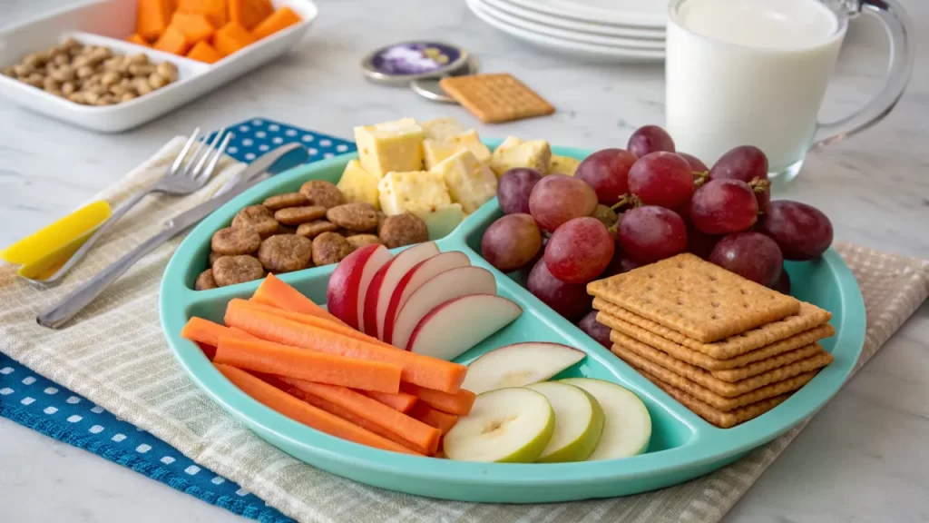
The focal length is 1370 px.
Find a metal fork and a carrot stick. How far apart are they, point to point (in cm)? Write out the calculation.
Metal fork: at (164, 185), depth ≈ 60.2 cm
Carrot stick: at (348, 347), depth ≈ 44.1 cm
Gap in the image plane ≈ 11.2 cm
Depth gap = 60.2 − 44.1 = 16.1 cm
Distance = √(gap in the image plane² + depth gap²) = √(11.2² + 16.1²) = 19.6 cm
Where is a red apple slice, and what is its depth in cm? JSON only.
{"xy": [461, 325], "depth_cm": 48.8}
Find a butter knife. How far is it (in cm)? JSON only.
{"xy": [165, 234], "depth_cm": 55.9}
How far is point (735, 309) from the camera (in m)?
0.44
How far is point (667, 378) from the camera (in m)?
0.45
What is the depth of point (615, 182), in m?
0.51
